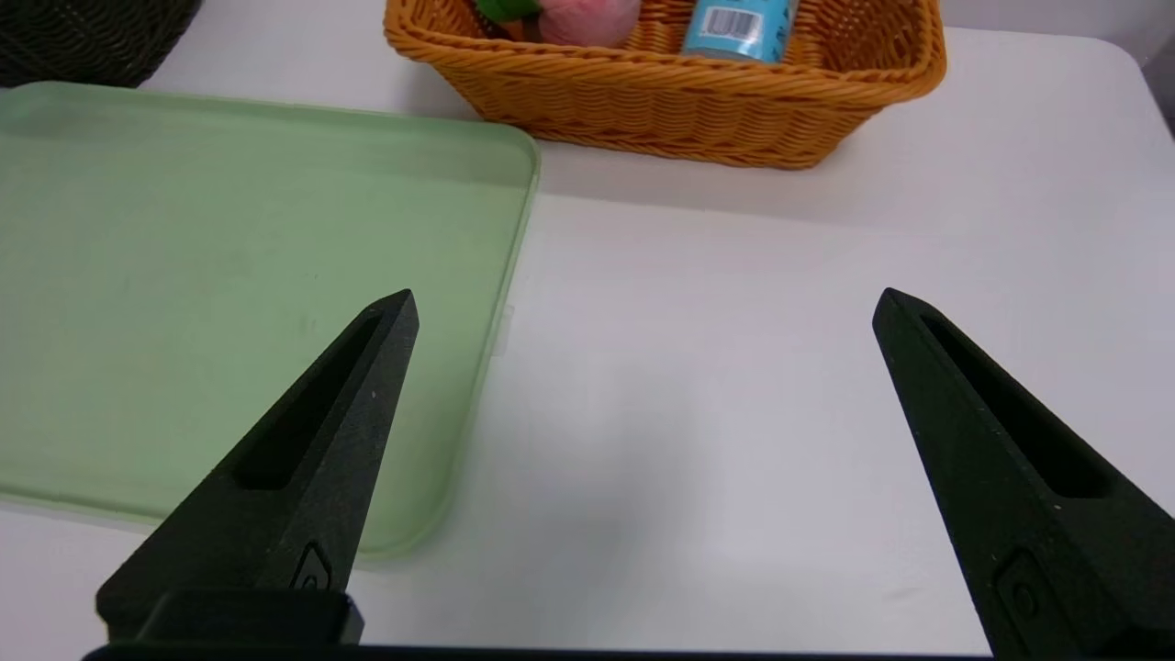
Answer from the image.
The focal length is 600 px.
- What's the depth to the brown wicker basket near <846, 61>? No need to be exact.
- Roughly 0.38 metres.
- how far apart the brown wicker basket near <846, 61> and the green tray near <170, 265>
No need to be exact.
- Roughly 0.44 metres in a straight line.
